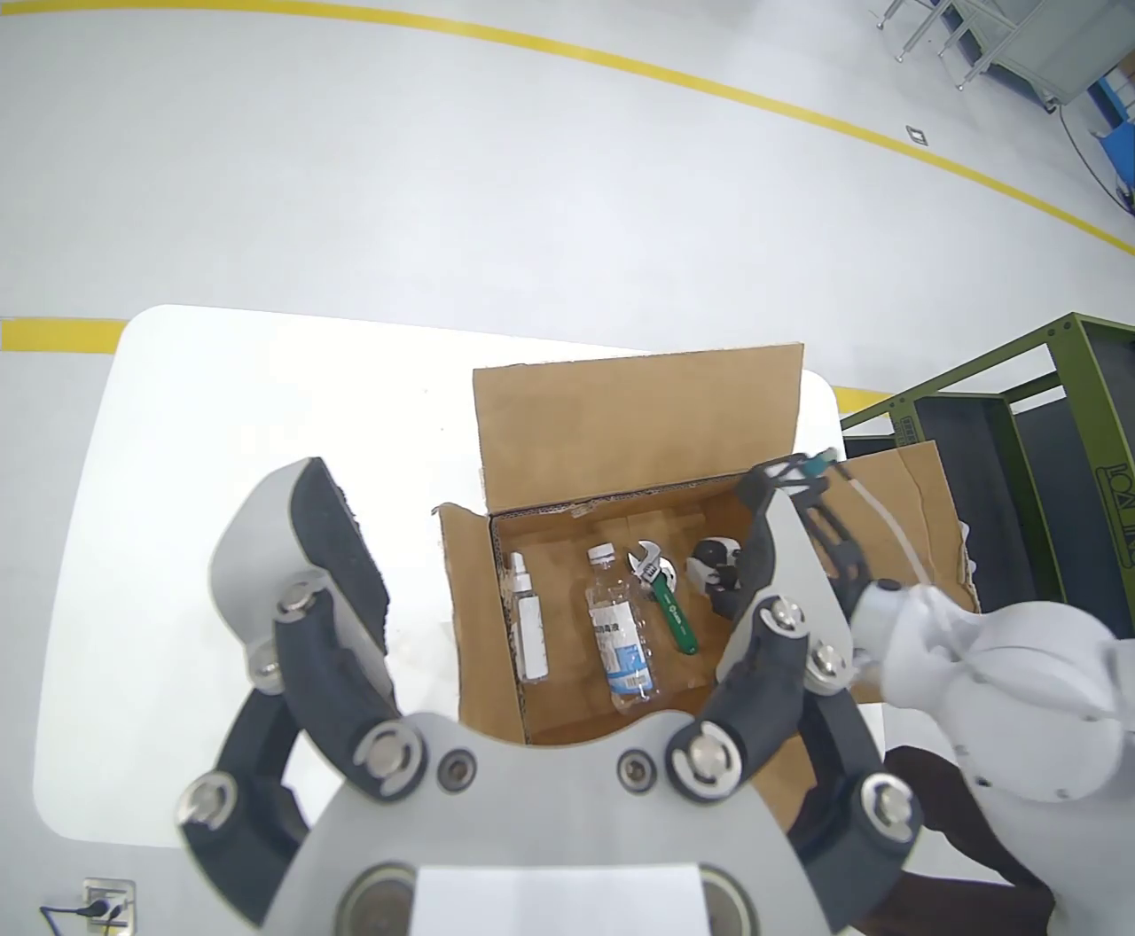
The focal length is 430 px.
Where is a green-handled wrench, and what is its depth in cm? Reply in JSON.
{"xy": [652, 570], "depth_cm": 51.5}
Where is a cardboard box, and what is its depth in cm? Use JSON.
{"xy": [624, 449], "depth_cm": 36.5}
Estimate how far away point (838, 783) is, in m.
0.07
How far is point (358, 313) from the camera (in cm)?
119.5
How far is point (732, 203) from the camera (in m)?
1.63
